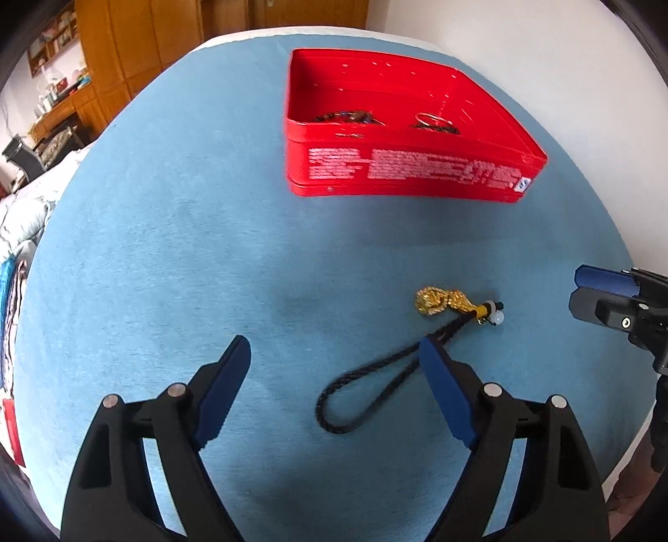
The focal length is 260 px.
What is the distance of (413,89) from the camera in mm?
306

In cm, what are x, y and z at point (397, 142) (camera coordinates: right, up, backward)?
(4.3, 9.2, -15.9)

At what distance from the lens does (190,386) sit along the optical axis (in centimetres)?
7.0

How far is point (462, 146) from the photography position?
162mm

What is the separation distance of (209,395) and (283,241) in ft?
0.412

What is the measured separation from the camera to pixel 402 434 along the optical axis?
4.87 inches

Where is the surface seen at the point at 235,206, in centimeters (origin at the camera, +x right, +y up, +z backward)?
(-7.9, 5.5, -18.9)

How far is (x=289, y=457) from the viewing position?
4.45 inches

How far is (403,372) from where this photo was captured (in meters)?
0.140

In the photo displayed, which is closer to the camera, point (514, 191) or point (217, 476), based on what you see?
point (217, 476)

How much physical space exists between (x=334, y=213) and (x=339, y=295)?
0.222 ft

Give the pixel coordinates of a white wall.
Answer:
[542,50]

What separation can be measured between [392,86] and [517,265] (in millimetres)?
306

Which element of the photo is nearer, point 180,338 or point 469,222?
point 180,338

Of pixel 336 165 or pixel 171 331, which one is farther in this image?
pixel 336 165

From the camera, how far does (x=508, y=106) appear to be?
1.390ft

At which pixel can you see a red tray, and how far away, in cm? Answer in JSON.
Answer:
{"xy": [401, 171], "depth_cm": 18.5}

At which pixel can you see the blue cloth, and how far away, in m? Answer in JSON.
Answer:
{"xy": [167, 250], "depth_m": 0.166}

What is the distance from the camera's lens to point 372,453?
11.8cm

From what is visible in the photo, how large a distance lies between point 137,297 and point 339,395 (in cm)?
15.6
